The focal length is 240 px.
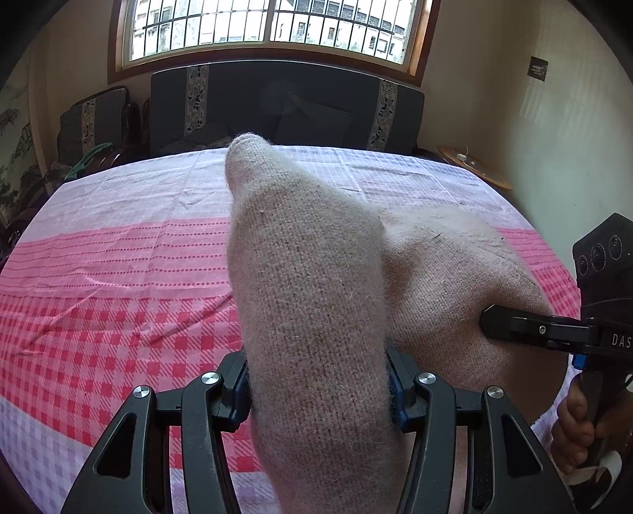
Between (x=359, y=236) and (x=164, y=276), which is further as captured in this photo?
(x=164, y=276)

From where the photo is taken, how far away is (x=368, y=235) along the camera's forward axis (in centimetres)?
12.0

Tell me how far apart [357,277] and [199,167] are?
1.458 feet

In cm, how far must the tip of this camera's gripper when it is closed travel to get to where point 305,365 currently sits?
5.0

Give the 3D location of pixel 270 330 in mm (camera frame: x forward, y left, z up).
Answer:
(89, 18, -24)

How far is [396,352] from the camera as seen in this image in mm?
99

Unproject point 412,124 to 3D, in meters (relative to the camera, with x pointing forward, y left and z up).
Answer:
(1.213, -0.574, 0.870)

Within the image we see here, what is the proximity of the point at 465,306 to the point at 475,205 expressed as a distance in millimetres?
511

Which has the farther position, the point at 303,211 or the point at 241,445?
the point at 241,445

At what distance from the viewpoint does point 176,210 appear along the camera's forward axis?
1.027ft

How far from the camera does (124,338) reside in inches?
6.91

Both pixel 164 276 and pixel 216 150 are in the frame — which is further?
pixel 216 150

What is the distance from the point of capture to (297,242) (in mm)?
103

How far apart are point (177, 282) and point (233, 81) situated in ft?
3.92

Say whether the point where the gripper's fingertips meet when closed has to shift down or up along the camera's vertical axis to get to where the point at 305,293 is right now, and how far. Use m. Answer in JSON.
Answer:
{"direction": "up", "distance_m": 0.025}

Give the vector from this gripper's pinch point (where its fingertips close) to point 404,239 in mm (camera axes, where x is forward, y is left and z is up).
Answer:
(25, -59, 54)

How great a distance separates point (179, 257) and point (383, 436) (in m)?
0.28

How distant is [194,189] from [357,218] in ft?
1.12

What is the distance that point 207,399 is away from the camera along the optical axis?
0.07m

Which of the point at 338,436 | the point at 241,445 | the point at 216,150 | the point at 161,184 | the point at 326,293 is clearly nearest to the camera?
the point at 338,436

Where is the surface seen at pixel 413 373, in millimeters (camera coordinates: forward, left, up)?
(85, -38, -42)

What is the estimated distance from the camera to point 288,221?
10.9cm

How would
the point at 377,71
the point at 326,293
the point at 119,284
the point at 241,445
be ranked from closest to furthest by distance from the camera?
the point at 326,293 → the point at 241,445 → the point at 119,284 → the point at 377,71

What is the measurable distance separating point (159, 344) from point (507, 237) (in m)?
0.65

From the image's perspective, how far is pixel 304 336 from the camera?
0.279ft

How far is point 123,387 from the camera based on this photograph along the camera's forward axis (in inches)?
5.67

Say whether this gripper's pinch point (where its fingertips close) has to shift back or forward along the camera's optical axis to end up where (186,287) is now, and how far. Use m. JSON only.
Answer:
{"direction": "forward", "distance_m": 0.101}
